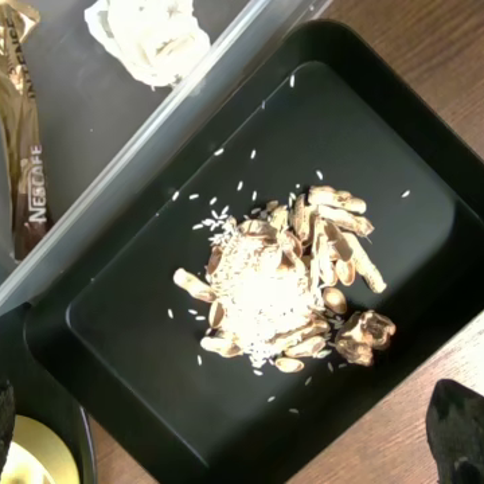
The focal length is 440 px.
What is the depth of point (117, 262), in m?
0.304
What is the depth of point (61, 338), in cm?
30.3
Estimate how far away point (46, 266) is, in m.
0.228
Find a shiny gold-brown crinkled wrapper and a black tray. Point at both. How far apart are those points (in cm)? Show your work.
Shiny gold-brown crinkled wrapper: at (11, 92), depth: about 27.5 cm
Black tray: at (346, 125), depth: about 28.0 cm
Difference across the image: about 21.4 cm
Depth difference = 28.0 - 27.5 = 0.5 cm
Distance = sqrt(difference across the image^2 + depth difference^2) = sqrt(21.4^2 + 0.5^2) = 21.4 cm
